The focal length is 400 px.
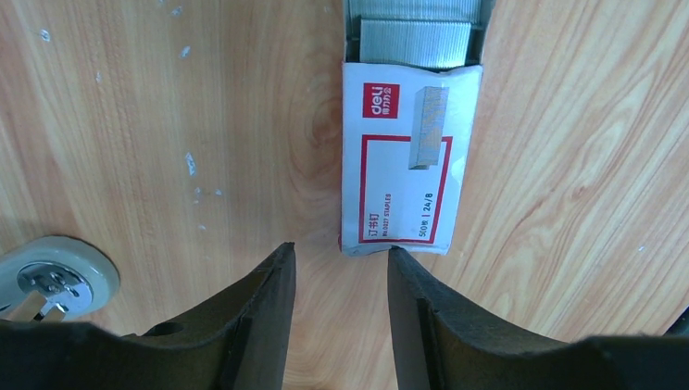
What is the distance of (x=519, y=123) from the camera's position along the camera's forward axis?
0.421 ft

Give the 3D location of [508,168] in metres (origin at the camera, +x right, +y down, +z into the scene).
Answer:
(0.056, -0.009, 0.137)

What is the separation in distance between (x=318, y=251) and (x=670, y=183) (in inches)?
5.09

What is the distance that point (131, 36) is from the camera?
4.56 inches

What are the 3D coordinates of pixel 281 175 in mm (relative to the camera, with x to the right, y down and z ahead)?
(-22, -7, 140)

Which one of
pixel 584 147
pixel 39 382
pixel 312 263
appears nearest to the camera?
pixel 39 382

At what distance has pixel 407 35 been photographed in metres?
0.105

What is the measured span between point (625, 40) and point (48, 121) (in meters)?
0.179

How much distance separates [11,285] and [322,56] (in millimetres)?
154

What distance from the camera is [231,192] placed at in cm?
14.4

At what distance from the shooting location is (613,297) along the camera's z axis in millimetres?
170

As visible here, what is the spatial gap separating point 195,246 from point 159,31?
8.0 cm

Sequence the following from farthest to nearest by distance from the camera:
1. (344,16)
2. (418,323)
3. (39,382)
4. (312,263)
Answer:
(312,263)
(344,16)
(418,323)
(39,382)

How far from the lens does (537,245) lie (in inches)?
6.11

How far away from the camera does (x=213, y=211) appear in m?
0.149

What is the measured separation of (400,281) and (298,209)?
0.169 ft

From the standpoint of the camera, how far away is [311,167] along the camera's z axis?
138 millimetres

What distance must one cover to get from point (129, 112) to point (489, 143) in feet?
0.385

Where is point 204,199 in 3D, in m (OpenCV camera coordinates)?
(-0.051, 0.002, 0.146)

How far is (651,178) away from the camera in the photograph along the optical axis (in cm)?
13.8

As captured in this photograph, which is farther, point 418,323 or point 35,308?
point 35,308

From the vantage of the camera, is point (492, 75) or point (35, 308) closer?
point (492, 75)

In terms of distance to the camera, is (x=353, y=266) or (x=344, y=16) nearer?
(x=344, y=16)
